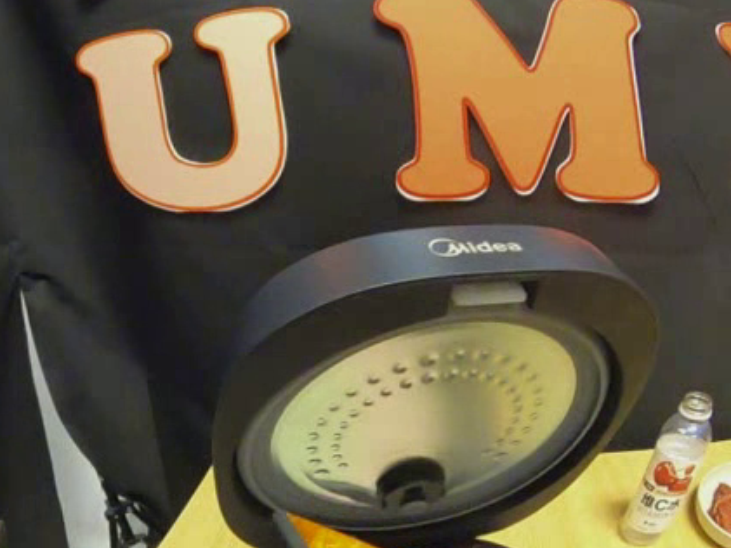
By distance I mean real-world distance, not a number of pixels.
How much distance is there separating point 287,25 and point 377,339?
60.5 centimetres

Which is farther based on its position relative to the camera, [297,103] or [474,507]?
[297,103]

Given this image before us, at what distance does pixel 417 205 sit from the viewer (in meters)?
0.714

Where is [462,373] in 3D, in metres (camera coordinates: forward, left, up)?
(0.250, -0.047, -0.049)

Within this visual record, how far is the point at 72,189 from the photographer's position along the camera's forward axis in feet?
2.760

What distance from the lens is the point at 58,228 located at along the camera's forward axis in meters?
0.851

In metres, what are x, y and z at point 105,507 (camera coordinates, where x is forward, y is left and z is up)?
(1.034, 0.534, -0.602)

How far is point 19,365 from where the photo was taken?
0.867 metres

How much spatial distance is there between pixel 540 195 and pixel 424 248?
1.770 feet

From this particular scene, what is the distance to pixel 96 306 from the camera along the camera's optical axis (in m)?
0.914

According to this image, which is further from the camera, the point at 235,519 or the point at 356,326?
the point at 235,519

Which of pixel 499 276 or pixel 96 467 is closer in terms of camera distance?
pixel 499 276

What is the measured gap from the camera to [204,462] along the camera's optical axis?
41.08 inches

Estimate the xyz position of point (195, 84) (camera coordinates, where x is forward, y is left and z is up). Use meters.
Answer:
(0.709, 0.217, 0.304)

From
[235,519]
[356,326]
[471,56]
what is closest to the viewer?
[356,326]

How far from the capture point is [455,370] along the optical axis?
0.248m

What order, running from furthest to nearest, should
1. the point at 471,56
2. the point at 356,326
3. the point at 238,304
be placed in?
1. the point at 238,304
2. the point at 471,56
3. the point at 356,326

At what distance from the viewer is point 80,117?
2.562 feet

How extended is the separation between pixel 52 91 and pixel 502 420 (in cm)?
88.8

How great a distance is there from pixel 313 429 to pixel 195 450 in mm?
894

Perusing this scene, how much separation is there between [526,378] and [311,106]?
1.785ft

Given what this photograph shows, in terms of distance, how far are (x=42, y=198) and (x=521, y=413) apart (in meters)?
0.872

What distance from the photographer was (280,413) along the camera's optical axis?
236 mm
